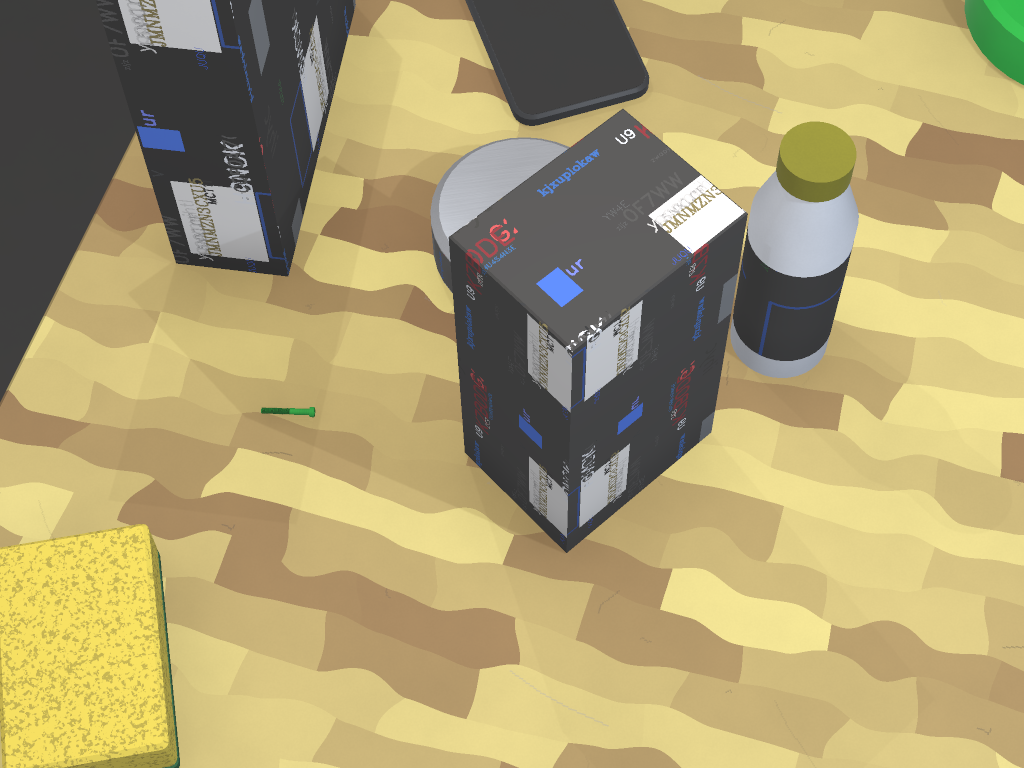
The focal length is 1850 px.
Q: Distance of the box near <593, 325> from camera < 30 cm?
[a] No
[b] Yes
A: [a]
Q: Which is nearer to the camera, would you say: the bolt near <289, 411> or point <561, 404>?
[a] the bolt near <289, 411>
[b] point <561, 404>
A: [b]
Q: How far back from the lens is point <252, 166>?
[a] 79.0 cm
[b] 161.8 cm
A: [a]
Q: In this image, is the bottle near <796, 253> over 100 cm away from the camera?
[a] No
[b] Yes
A: [a]
